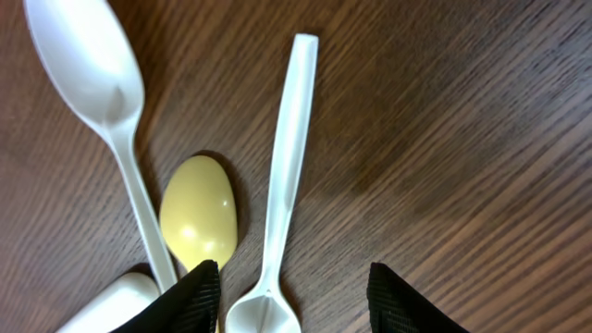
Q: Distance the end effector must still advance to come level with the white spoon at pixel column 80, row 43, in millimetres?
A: 43
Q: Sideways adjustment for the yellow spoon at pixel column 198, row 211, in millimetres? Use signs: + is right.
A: -37
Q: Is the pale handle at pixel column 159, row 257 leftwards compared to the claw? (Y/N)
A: Y
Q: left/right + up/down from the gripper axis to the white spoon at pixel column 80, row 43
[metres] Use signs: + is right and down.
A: -0.076, -0.067
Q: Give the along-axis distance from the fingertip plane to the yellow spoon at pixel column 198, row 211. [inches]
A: 1.1
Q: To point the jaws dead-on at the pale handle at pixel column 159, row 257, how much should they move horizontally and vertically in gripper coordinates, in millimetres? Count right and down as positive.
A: -63, 27
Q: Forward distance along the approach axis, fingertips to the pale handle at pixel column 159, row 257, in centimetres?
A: 3.7
